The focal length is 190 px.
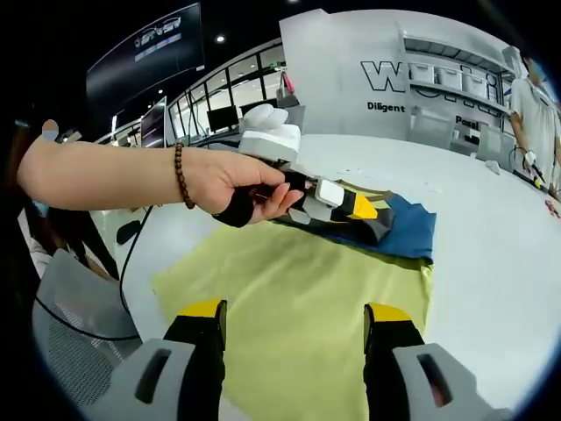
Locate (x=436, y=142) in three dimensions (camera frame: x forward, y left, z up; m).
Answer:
(1.262, -1.393, 0.745)

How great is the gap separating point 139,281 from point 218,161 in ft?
0.923

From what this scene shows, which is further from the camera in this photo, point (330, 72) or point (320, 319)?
point (330, 72)

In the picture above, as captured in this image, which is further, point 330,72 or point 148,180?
point 330,72

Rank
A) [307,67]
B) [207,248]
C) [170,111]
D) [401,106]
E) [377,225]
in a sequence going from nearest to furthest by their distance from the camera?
[377,225] < [207,248] < [401,106] < [307,67] < [170,111]

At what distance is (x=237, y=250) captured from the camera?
28.2 centimetres

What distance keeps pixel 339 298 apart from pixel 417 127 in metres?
1.965

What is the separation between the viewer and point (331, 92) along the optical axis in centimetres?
212.9

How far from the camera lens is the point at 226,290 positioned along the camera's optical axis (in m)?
0.219

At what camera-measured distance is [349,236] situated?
26.6 cm

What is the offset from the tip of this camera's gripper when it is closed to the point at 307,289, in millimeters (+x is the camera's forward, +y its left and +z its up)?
(80, -7, -27)

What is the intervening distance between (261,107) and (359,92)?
2.606 metres

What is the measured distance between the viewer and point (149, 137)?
0.556 meters

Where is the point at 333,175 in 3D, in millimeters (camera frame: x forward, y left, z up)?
(474, -112, 117)

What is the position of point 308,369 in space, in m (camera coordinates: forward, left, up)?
(0.129, -0.015, -0.138)

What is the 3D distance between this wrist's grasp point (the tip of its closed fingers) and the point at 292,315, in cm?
7.3

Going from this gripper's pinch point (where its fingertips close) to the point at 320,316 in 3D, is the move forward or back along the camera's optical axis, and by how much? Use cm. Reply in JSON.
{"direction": "forward", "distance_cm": 4.8}

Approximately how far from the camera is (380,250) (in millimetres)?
229

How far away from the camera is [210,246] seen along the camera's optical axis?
0.988 ft

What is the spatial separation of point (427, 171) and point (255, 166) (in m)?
0.540

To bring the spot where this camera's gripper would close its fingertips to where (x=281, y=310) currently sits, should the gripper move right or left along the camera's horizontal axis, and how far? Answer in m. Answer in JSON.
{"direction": "left", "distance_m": 0.022}

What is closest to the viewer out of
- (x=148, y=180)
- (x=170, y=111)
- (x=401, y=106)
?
(x=148, y=180)

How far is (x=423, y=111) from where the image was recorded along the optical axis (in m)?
1.423

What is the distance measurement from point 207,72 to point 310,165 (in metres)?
4.976

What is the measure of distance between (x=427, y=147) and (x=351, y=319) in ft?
3.041

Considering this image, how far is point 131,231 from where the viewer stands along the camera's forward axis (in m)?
0.391

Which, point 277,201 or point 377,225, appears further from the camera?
point 377,225
